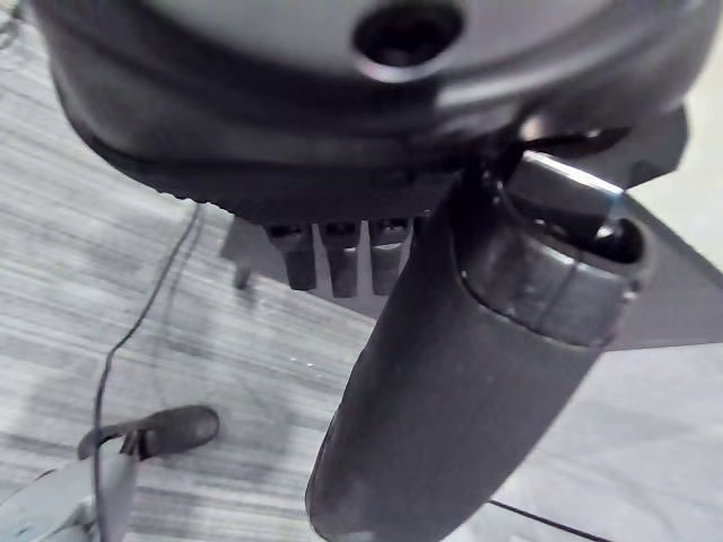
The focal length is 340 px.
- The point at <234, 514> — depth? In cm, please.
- about 62.5 centimetres
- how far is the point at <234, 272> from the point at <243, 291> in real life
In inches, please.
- about 1.7 inches
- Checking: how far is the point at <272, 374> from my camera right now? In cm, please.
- about 69.0 centimetres
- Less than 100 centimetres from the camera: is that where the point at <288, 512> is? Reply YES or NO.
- YES
